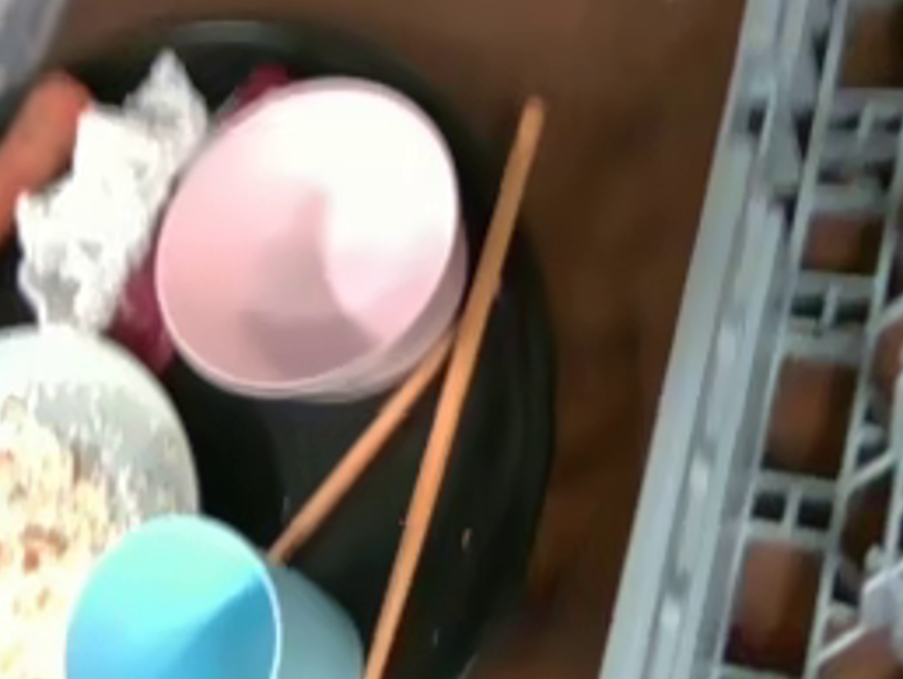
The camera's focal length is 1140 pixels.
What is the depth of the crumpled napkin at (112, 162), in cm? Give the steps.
Actual span ≈ 13.5 cm
Opposite edges: (37, 320), (164, 55)
Span in pixels = √((164 − 37)² + (320 − 55)²) = 294 px
Distance = focal length × actual span / span in pixels = 1140 × 13.5 / 294 = 52.3 cm
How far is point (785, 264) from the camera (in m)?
0.37
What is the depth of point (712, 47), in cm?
43.6
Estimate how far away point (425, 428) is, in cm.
42.2
